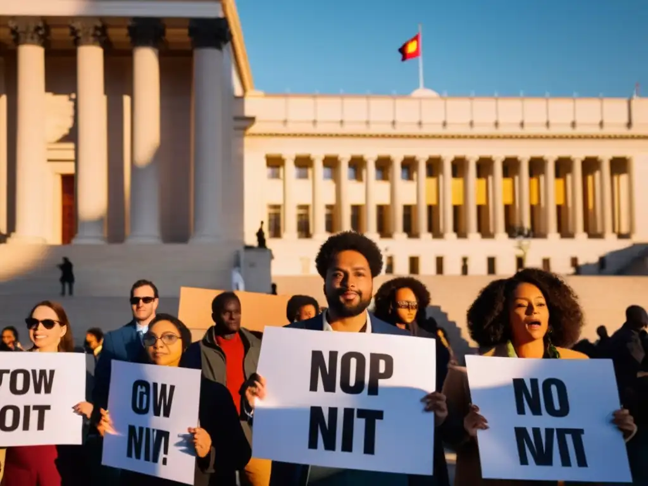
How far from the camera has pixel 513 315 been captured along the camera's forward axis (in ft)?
14.5

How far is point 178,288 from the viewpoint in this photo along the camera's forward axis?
105 ft

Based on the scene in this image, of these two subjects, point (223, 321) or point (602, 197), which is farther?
point (602, 197)

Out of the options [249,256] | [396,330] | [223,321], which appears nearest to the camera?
[396,330]

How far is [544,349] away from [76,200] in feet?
114

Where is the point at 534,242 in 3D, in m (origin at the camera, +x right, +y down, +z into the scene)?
(15.73, -0.07, 57.09)

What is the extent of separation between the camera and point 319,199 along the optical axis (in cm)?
5875

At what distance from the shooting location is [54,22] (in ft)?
113

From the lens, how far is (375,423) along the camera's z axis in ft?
13.9

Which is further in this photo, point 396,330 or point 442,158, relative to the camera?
point 442,158

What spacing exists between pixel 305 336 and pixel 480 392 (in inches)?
40.4

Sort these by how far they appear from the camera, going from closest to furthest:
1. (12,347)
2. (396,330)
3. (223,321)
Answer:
(396,330) < (223,321) < (12,347)

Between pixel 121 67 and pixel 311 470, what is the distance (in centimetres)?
3618

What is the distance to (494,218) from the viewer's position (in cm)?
6022

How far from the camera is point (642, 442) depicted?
6.35 meters

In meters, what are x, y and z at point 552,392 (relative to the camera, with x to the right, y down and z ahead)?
(1.28, 0.84, 4.29)

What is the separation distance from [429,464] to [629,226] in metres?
60.3

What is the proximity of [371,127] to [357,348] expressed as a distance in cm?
5498

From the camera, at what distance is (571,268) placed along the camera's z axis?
56719 millimetres

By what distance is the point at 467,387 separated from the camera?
4.36 metres

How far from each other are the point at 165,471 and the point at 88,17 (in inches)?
1300

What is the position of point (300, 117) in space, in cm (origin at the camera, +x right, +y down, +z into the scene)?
(-176, -956, 5812)

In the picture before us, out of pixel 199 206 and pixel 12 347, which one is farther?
pixel 199 206
